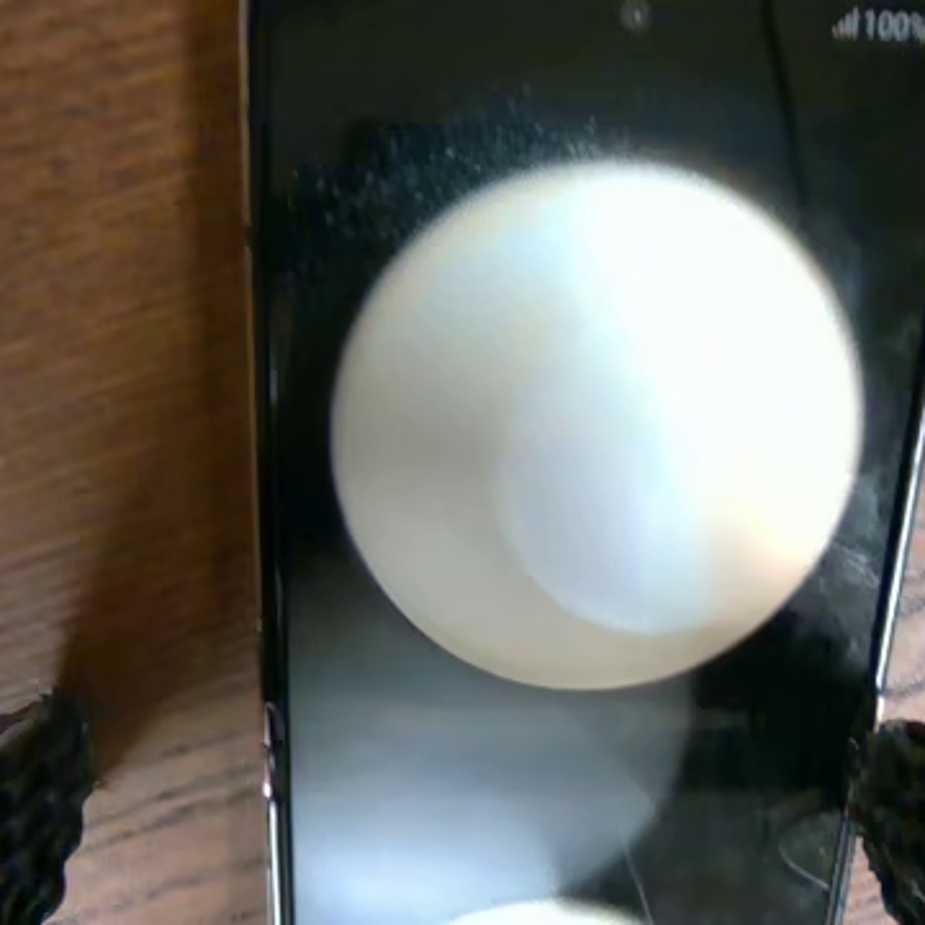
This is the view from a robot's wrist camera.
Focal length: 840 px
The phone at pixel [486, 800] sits 0.006 meters from the gripper's fingertips.
